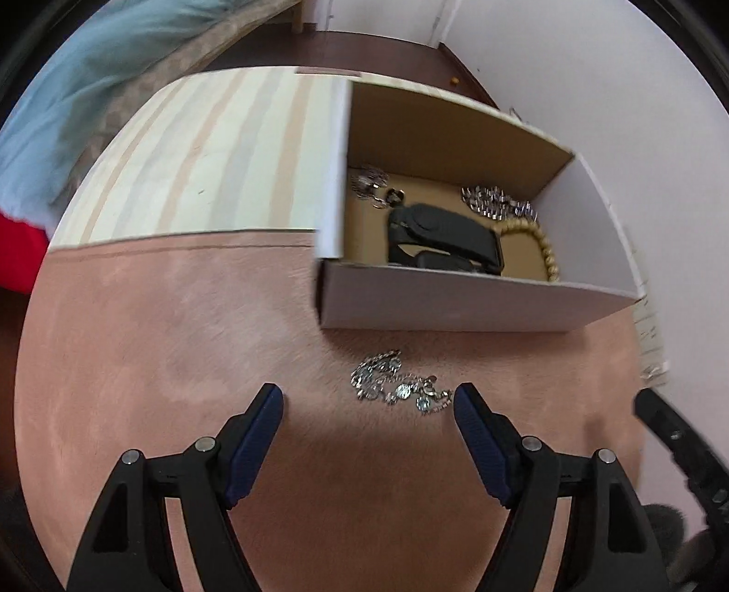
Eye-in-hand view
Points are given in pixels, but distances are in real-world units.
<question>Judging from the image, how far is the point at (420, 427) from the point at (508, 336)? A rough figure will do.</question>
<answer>Approximately 80mm.</answer>
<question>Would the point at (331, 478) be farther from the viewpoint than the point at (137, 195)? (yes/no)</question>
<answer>No.</answer>
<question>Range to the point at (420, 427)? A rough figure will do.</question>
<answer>Approximately 131mm.</answer>
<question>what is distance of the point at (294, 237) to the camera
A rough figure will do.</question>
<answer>Approximately 160mm.</answer>
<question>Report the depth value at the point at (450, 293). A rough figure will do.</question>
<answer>Approximately 98mm.</answer>
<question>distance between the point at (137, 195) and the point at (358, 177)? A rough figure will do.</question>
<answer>Approximately 169mm.</answer>
